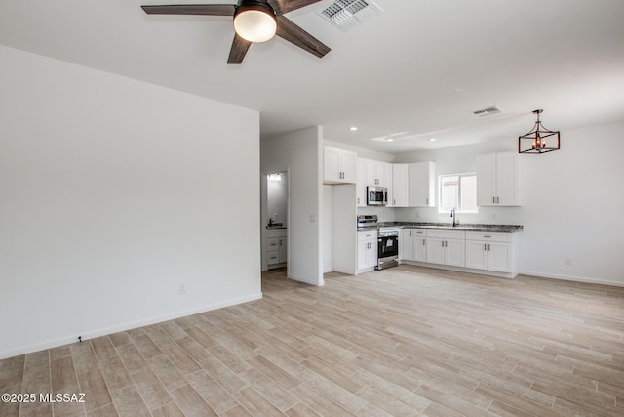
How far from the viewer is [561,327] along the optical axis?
11.1ft

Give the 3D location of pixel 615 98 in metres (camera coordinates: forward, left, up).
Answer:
(3.88, -3.97, 1.44)

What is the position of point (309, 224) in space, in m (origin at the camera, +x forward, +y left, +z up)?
(5.32, 0.04, -0.28)

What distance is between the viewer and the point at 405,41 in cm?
256

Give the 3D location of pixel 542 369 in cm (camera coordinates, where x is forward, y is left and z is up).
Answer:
(252, -196, -136)

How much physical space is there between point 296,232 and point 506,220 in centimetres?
444

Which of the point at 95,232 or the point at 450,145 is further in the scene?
the point at 450,145

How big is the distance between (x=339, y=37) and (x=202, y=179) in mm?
2433

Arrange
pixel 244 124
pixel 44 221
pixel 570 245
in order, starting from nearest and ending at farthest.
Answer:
pixel 44 221 < pixel 244 124 < pixel 570 245

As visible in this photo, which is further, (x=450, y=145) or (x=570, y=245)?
(x=450, y=145)

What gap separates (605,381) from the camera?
2348mm

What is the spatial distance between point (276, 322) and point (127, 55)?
3.21 meters

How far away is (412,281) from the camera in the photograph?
5469mm

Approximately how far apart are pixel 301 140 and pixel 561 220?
512 centimetres

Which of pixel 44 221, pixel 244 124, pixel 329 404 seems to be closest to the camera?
pixel 329 404

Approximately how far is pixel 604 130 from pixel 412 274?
418cm

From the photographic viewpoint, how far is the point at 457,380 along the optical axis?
93.2 inches

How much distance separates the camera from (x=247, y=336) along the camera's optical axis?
317 centimetres

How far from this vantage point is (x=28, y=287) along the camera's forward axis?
2.80 metres

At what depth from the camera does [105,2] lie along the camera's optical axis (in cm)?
212

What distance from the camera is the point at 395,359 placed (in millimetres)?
2691

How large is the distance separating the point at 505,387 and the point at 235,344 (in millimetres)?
2366
